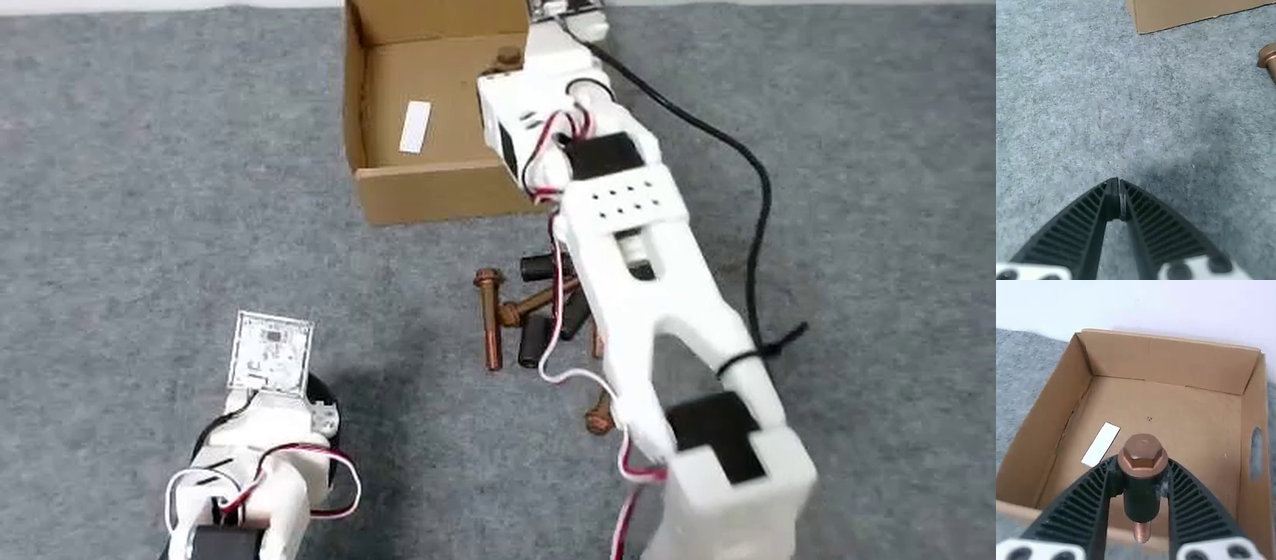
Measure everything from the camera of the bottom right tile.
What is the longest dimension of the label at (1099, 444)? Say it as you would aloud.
Fifty-three millimetres

